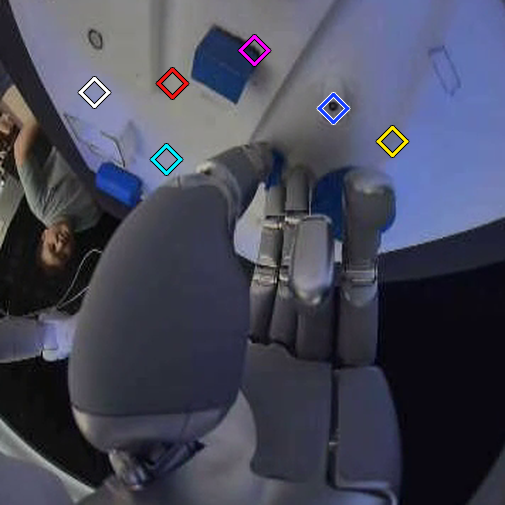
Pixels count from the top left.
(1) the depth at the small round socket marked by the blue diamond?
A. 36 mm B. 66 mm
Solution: B.
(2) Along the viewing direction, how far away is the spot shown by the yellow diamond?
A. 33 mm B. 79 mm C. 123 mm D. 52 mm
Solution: B.
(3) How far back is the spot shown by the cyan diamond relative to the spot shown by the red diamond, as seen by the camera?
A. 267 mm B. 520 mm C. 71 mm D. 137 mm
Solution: C.
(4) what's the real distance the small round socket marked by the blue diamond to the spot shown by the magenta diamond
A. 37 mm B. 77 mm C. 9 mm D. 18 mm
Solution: A.
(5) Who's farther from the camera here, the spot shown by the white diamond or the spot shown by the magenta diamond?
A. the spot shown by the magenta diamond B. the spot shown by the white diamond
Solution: B.
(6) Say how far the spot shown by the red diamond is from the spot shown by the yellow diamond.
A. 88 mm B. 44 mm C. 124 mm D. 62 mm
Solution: C.
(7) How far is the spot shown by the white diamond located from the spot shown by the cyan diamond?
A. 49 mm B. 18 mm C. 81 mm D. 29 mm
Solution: C.
